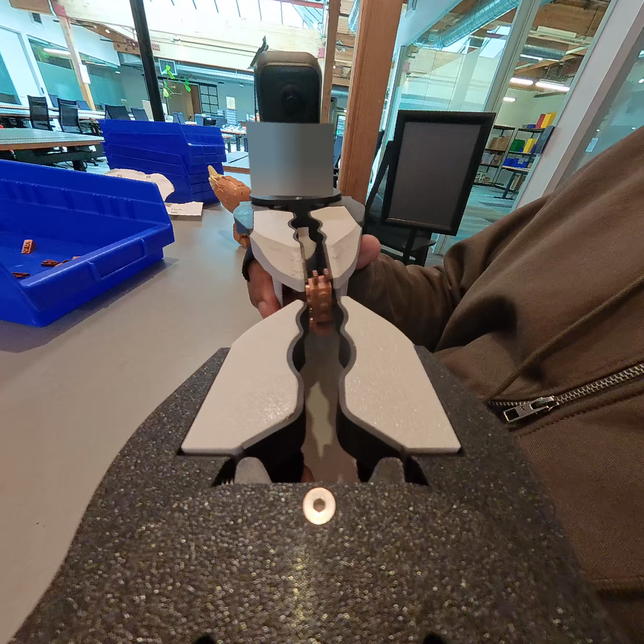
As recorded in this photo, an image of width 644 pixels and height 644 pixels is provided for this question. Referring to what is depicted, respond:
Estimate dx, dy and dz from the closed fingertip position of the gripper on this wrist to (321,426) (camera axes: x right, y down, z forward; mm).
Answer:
(0, 89, 63)

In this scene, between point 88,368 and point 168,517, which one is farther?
point 88,368

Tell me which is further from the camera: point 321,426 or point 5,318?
point 5,318

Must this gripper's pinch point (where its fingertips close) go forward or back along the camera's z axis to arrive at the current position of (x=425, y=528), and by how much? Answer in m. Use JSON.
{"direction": "back", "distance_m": 0.097}

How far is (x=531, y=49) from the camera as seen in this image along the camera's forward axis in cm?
389.9

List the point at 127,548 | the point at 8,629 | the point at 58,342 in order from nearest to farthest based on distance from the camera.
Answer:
1. the point at 127,548
2. the point at 8,629
3. the point at 58,342

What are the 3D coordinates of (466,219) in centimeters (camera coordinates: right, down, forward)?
(212.9, -150.6, 398.4)

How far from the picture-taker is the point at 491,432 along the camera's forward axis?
66mm

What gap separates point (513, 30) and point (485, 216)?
8.322ft

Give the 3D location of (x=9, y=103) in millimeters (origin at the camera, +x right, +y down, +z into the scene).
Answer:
(-5151, -3612, 4460)

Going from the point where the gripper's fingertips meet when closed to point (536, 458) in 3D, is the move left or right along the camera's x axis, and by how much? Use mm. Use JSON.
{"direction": "right", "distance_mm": 136}

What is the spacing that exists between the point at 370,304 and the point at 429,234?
132.0 centimetres

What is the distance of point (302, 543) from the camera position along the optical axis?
0.148 ft

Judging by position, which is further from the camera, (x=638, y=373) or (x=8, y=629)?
(x=638, y=373)

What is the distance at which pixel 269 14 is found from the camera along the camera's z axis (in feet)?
15.39

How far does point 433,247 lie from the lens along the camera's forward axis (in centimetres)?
305.5

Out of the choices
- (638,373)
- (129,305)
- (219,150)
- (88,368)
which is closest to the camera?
(638,373)

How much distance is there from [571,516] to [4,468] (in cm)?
31.9

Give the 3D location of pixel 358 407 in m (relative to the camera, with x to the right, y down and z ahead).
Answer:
(0.010, 0.023, 0.073)

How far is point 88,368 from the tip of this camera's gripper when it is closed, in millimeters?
218

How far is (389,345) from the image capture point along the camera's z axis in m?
0.10

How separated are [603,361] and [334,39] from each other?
244.93 inches

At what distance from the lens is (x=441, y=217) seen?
841mm

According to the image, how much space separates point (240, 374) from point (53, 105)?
732.4 centimetres

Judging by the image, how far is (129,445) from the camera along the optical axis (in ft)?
0.21

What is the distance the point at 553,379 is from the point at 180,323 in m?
0.33

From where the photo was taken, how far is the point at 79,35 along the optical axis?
4.86m
